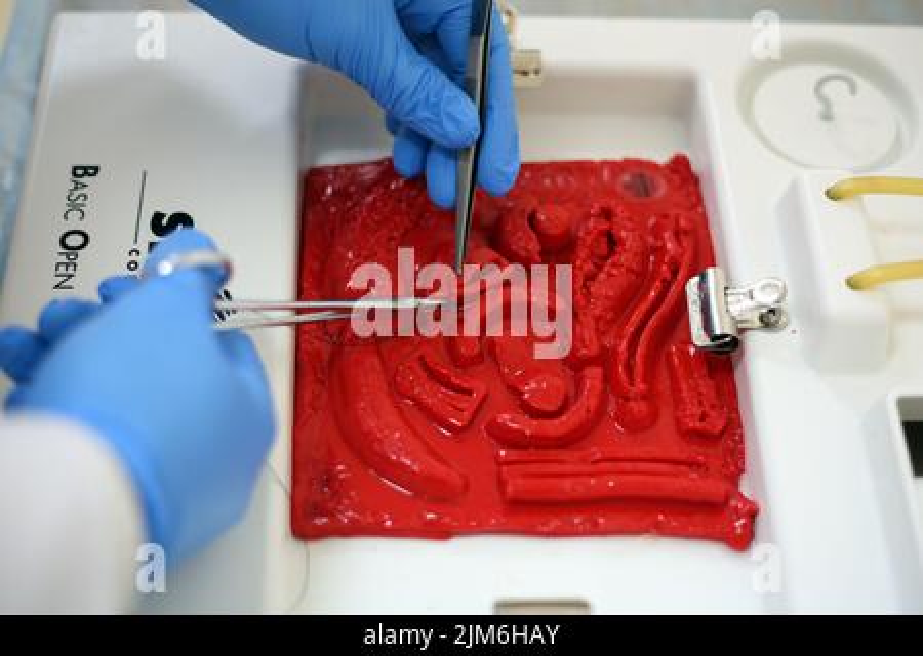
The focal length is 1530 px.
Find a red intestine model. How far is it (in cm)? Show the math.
Location: (509, 398)
Opposite edges: (300, 365), (731, 374)
Apparent size = √((731 - 300)² + (374 - 365)²) = 431 px
Actual size ≈ 18.5 cm
Distance = focal length × actual size / apparent size = 1530 × 18.5 / 431 = 65.7 cm
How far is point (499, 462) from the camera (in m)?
0.643
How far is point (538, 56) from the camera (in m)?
0.712
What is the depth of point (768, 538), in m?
0.630
